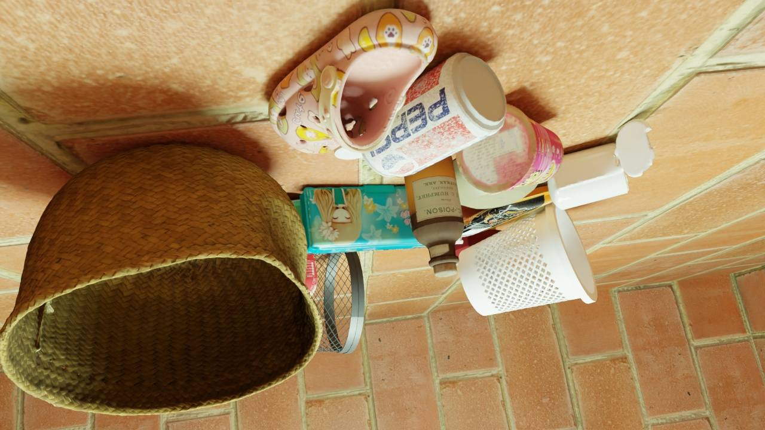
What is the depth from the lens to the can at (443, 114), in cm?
52.6
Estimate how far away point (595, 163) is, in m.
0.695
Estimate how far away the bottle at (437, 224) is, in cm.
71.0
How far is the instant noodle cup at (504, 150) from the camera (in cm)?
63.1
